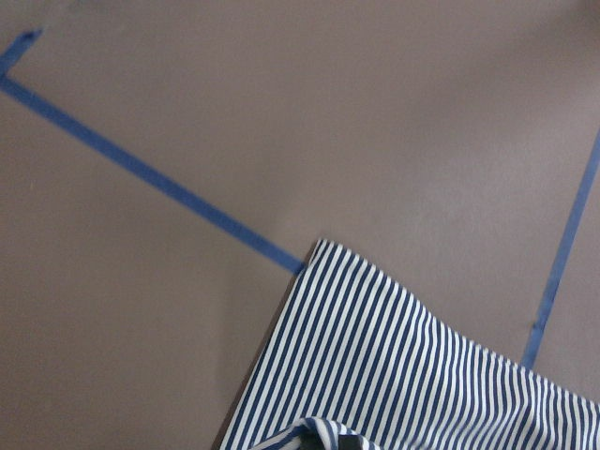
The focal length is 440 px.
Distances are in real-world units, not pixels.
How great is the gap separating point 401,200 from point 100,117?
211 millimetres

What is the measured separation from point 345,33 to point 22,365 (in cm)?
31.0

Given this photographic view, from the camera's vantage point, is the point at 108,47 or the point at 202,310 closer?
the point at 202,310

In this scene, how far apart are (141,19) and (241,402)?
0.264m

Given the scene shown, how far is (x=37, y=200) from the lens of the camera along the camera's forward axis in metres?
0.265

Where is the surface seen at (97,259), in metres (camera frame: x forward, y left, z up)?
(0.265, 0.124, -0.019)

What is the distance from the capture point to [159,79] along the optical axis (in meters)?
0.296

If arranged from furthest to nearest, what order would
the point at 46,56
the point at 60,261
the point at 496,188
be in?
the point at 496,188, the point at 46,56, the point at 60,261

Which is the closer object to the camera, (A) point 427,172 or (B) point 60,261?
(B) point 60,261

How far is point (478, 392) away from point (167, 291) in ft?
0.699

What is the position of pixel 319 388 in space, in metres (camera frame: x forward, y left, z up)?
(0.273, -0.012, -0.101)

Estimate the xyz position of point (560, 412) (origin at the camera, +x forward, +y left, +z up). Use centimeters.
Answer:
(29.9, -17.9, -12.7)

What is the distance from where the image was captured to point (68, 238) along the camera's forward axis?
264mm

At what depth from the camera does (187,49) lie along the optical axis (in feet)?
1.000

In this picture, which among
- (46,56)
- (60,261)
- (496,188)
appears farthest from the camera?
(496,188)

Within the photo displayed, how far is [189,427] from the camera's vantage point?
0.255 metres

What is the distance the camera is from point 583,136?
1.185 feet

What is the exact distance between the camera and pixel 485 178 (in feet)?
1.087

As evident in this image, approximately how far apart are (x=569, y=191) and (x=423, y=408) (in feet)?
0.683

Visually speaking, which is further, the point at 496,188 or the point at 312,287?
the point at 496,188

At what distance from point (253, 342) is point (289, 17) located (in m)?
0.237

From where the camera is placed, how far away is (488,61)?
357mm

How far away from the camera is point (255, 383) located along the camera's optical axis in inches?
10.48
